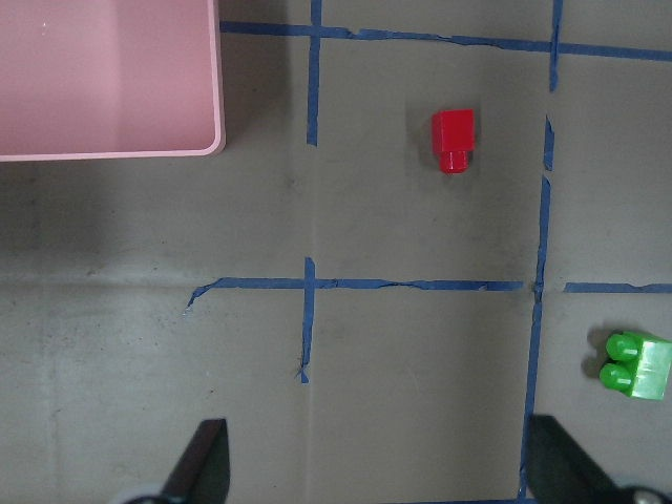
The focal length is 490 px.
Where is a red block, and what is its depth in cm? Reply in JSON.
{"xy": [454, 137], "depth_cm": 44.7}
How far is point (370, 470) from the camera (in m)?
0.510
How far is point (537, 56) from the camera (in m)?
0.478
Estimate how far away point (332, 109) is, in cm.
46.5
